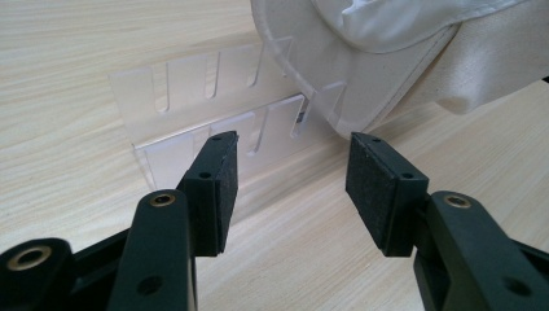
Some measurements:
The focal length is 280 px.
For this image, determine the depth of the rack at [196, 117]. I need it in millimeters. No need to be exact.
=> ~232 mm.
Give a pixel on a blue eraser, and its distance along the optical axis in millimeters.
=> Not in the image.
